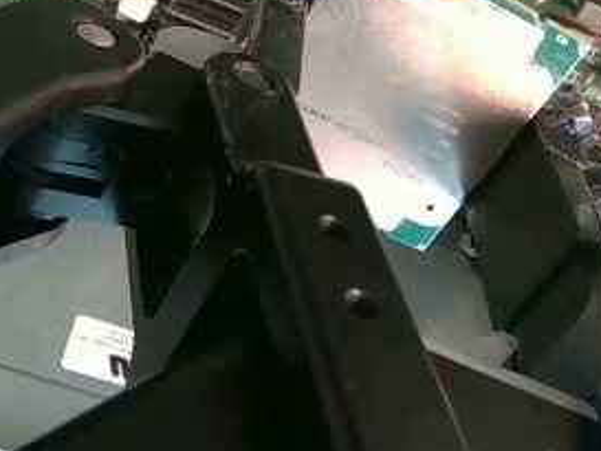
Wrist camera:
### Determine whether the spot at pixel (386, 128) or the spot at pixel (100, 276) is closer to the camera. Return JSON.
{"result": "spot at pixel (386, 128)"}

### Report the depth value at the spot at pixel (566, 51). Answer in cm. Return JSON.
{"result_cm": 13.8}

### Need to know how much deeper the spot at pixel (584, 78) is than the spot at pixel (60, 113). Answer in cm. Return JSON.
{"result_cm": 17.9}

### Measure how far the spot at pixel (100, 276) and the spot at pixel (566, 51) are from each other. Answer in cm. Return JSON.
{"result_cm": 13.6}

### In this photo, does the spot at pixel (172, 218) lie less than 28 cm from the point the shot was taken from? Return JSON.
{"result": true}

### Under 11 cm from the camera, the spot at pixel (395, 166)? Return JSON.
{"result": false}

